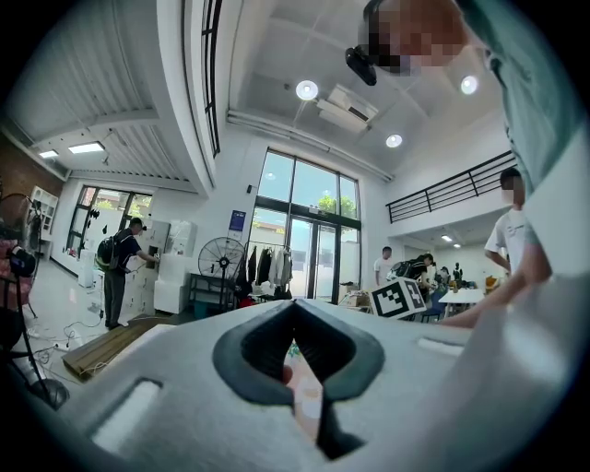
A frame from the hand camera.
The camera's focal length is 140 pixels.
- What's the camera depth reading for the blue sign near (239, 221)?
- 2.81 m
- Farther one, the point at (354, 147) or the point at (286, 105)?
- The point at (354, 147)
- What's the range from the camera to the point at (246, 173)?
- 3.08 m
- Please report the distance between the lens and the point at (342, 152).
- 3.86 m
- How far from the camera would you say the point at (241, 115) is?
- 2.81 m
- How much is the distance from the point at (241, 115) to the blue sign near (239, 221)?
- 2.79 m
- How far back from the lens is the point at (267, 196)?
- 3.42 m
